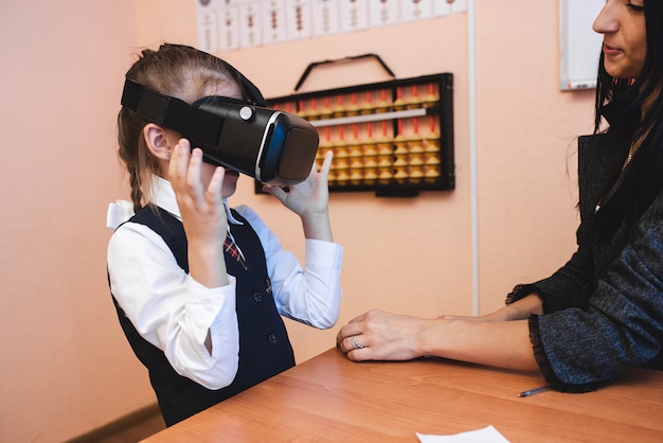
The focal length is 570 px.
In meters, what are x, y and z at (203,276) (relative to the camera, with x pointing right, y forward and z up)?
(-0.18, 0.81, -0.08)

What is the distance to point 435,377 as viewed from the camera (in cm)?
85

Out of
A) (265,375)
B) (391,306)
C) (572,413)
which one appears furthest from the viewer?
(391,306)

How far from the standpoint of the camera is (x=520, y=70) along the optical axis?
1.79 m

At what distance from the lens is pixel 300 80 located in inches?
87.7

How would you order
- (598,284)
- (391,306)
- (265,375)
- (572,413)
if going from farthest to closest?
(391,306)
(265,375)
(598,284)
(572,413)

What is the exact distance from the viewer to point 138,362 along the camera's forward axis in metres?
2.55

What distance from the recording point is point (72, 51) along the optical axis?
2.32m

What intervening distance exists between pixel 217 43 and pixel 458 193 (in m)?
1.26

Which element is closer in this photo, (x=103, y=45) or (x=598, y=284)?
(x=598, y=284)

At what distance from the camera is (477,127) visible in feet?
6.20

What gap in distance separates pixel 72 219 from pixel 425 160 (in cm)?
143

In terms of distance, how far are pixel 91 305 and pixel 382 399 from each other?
1.93 m

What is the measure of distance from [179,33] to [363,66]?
99cm

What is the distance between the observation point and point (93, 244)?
2400 mm

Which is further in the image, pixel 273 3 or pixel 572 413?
pixel 273 3

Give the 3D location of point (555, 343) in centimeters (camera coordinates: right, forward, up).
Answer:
(32, 82, -17)

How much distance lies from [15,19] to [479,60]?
5.54ft

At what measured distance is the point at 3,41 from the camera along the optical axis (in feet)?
6.84

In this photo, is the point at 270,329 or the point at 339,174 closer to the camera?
the point at 270,329

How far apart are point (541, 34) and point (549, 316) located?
1.18 m

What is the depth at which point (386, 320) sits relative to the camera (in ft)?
3.18

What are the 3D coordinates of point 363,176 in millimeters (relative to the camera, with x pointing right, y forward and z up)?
(118, 2086, 164)
